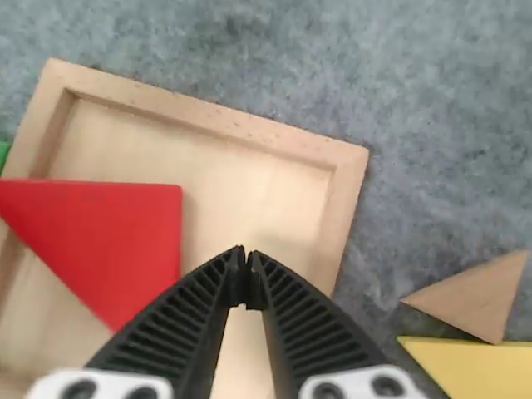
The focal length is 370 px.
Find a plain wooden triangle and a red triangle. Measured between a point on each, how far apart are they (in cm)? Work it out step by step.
Plain wooden triangle: at (474, 294), depth ≈ 12.5 cm
Red triangle: at (92, 241), depth ≈ 12.7 cm
Offset across the image ≈ 12.9 cm
Depth offset = 12.7 - 12.5 = 0.2 cm
Straight-line distance = √(offset across the image² + depth offset²) = √(12.9² + 0.2²) = 12.9 cm
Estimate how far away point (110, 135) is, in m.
0.140
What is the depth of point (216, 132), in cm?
13.4
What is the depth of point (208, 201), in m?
0.137
